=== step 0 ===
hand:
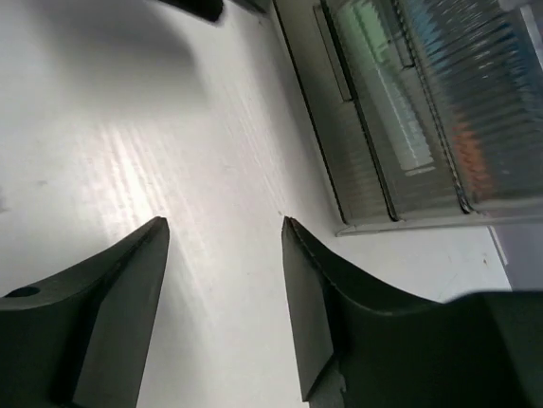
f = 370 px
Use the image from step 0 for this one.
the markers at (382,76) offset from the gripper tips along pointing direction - 11 centimeters
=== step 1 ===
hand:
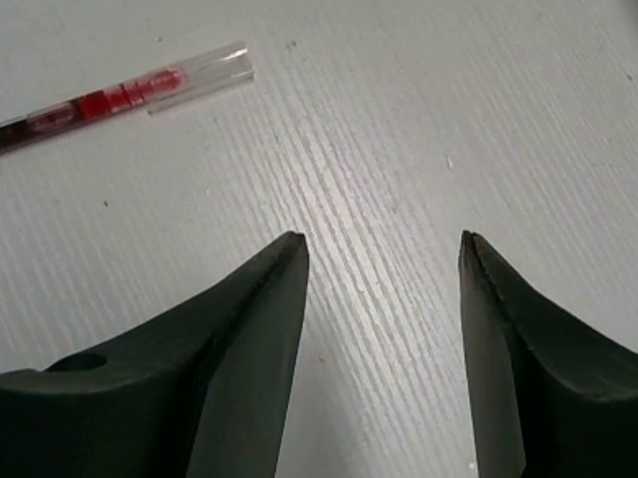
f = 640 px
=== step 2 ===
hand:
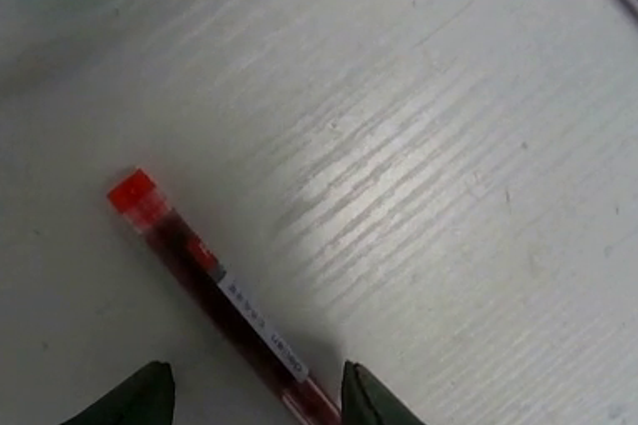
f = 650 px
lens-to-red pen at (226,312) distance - 14 centimeters
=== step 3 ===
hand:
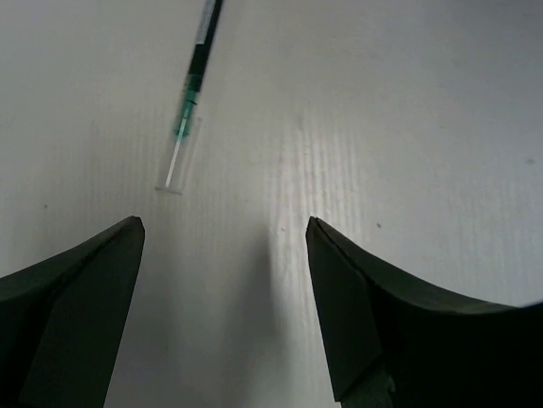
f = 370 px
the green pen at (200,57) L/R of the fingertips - left
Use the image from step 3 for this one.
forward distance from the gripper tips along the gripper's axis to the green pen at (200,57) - 11 centimeters
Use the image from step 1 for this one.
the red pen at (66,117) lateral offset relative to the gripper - left by 12 centimeters
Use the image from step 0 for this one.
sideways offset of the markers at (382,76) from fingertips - right by 9 centimeters
